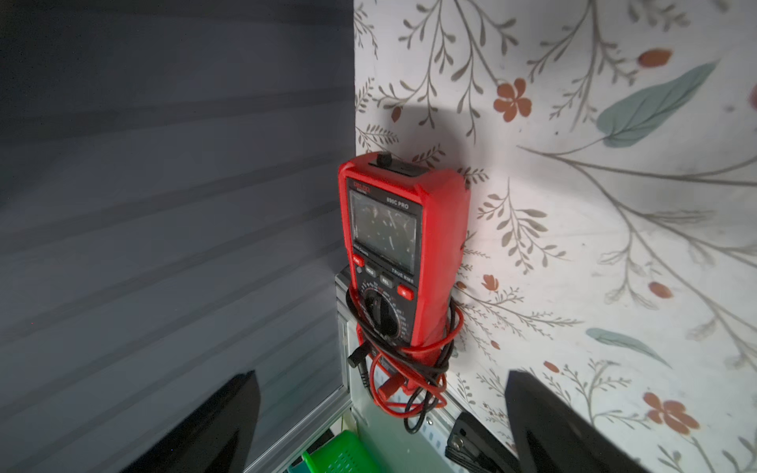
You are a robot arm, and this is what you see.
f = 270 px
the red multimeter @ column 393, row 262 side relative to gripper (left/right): right
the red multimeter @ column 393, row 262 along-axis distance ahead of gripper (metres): 0.082
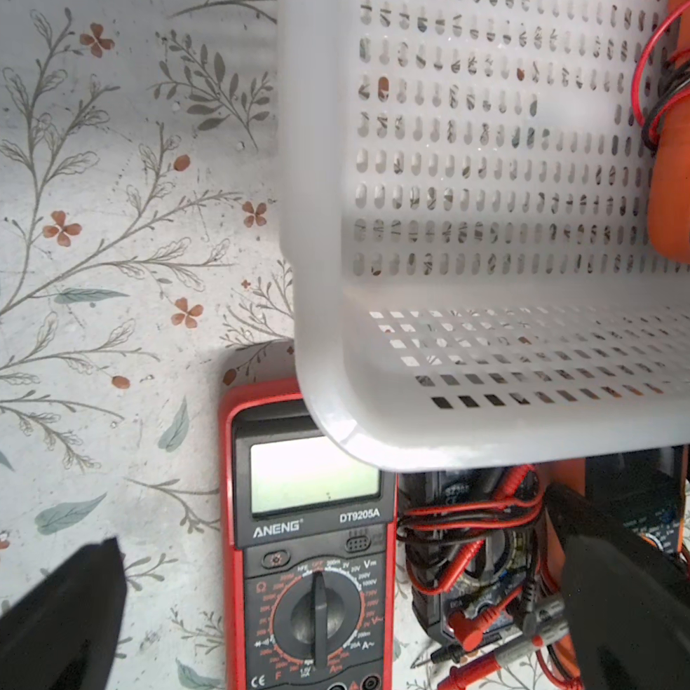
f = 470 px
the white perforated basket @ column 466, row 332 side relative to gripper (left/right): right
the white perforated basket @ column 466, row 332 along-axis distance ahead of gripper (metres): 0.131
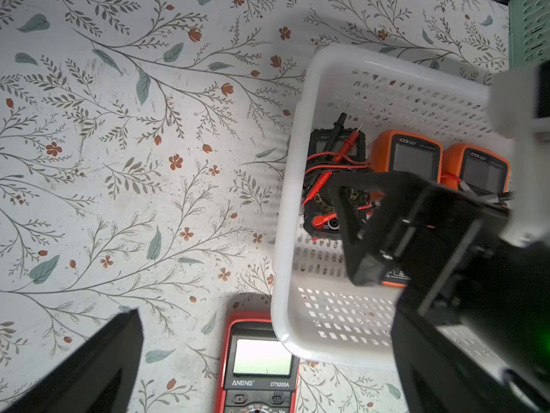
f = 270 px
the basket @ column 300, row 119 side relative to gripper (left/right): right
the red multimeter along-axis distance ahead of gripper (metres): 0.107
